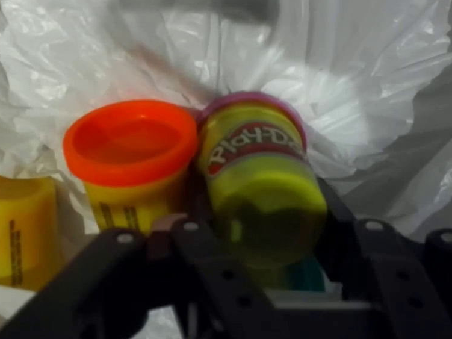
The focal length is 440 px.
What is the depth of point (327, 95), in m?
0.180
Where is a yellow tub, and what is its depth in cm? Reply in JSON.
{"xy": [8, 229], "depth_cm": 17.9}
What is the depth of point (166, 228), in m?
0.139
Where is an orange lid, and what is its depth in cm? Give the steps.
Location: (131, 155)
Edge pixels: (65, 157), (195, 129)
Apparent size = sqrt((195 - 65)^2 + (157 - 129)^2) = 133 px
Actual size ≈ 4.9 cm
Depth = focal length * actual size / apparent size = 440 * 4.9 / 133 = 16.2 cm
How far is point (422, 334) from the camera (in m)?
0.077
